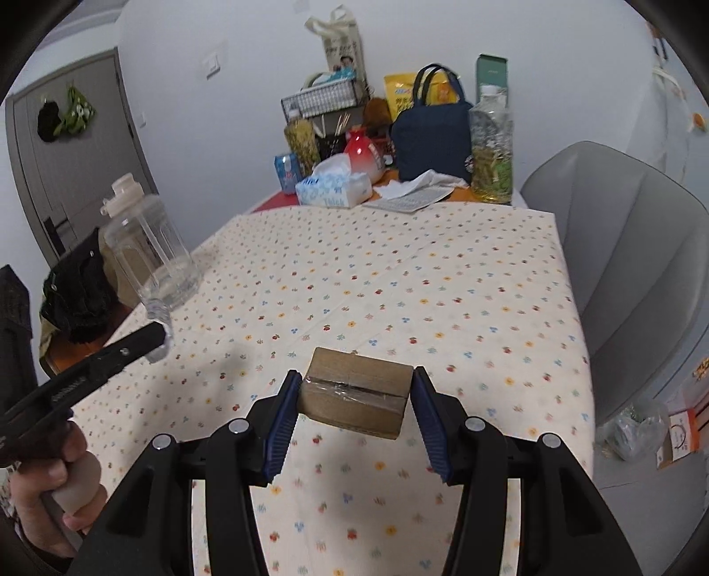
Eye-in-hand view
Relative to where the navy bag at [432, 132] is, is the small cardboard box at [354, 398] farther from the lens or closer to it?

closer

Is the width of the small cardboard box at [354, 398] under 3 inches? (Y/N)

Y

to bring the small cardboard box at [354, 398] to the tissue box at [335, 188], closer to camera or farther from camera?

farther

